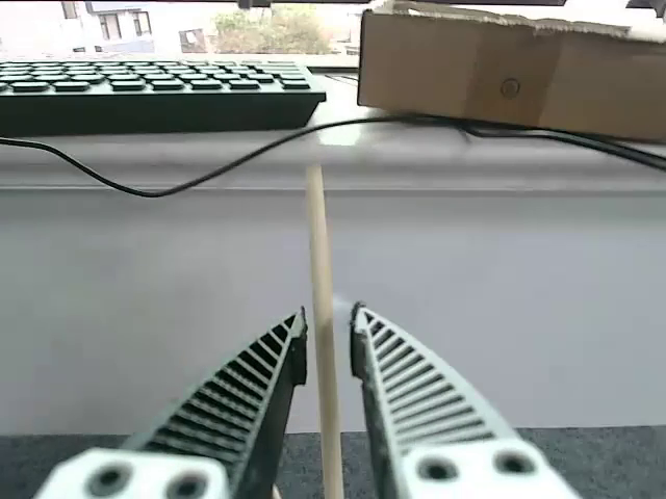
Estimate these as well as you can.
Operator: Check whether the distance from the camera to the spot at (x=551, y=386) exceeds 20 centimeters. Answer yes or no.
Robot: yes
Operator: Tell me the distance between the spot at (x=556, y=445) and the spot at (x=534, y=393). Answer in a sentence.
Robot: The straight-line distance between the spot at (x=556, y=445) and the spot at (x=534, y=393) is 6.9 centimeters.
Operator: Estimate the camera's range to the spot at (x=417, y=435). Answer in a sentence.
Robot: The depth of the spot at (x=417, y=435) is 8.4 centimeters.
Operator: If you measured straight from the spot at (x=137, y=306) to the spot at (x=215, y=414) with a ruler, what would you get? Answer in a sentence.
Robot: A string stretched from the spot at (x=137, y=306) to the spot at (x=215, y=414) would measure 23.3 centimeters.
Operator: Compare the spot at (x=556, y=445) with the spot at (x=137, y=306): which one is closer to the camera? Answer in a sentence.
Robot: In the depth comparison of the spot at (x=556, y=445) and the spot at (x=137, y=306), the closer one is the spot at (x=137, y=306).
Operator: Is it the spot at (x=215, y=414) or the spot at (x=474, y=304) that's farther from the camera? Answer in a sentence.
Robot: Comparing the spot at (x=215, y=414) with the spot at (x=474, y=304), the object at greater depth is the spot at (x=474, y=304).
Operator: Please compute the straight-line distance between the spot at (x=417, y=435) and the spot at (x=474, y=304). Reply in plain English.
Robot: Straight-line distance, the spot at (x=417, y=435) to the spot at (x=474, y=304): 24.6 centimeters.
